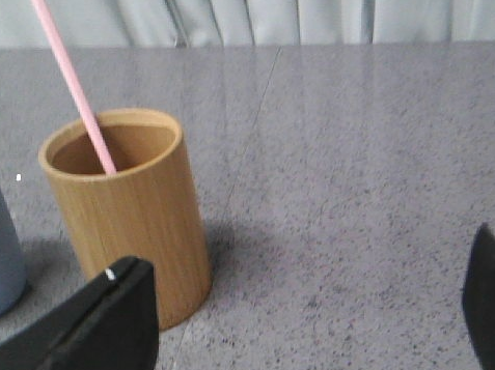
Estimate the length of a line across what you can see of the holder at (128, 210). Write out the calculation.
Actual size ≈ 14.9 cm
Edge pixels: (98, 114), (180, 322)
Apparent size = √((180 - 98)² + (322 - 114)²) = 224 px
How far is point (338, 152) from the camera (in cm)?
51.7
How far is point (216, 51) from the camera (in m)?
0.77
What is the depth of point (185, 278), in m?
0.34
